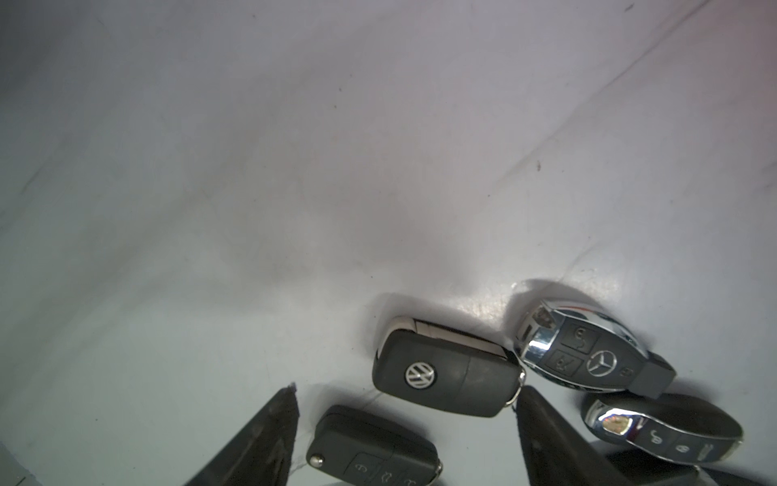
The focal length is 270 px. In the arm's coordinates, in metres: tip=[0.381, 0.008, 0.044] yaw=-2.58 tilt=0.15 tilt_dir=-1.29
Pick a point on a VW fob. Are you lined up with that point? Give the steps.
VW fob: at (445, 373)
Where the gripper would land: (397, 358)
Error right in the picture ≈ 0.021 m
Error up in the picture ≈ -0.008 m
Picture right, in the arm's axes = (cos(yaw), sin(yaw)) = (cos(-2.58), sin(-2.58)) = (-0.846, -0.533)
Picture up, in the arm's axes = (-sin(yaw), cos(yaw)) = (0.533, -0.846)
Move = error right × picture right + error up × picture up = 0.021 × (-0.846, -0.533) + (-0.008) × (0.533, -0.846) = (-0.022, -0.004) m
Target = tip + move = (0.381, 0.008) + (-0.022, -0.004) = (0.359, 0.004) m
Distance to move = √((-0.022)² + (-0.004)²) = 0.022 m
Lined up (within 0.02 m)? 0.022 ≥ 0.02, so no
